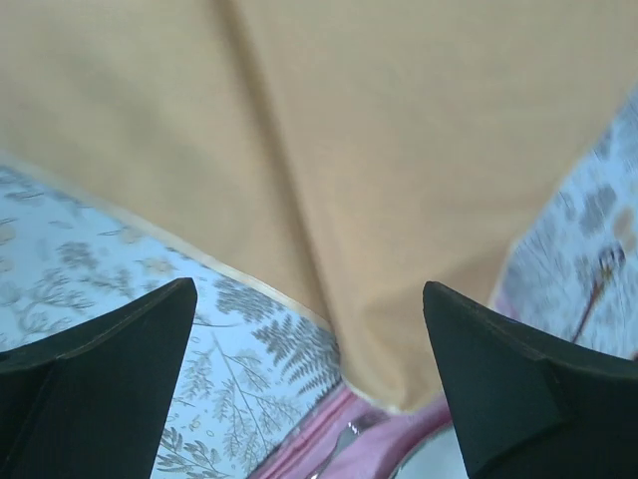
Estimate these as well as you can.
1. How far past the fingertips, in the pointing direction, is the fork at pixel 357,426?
25 millimetres
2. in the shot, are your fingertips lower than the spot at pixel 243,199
yes
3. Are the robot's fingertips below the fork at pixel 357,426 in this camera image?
no
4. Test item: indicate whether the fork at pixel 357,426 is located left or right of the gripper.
right
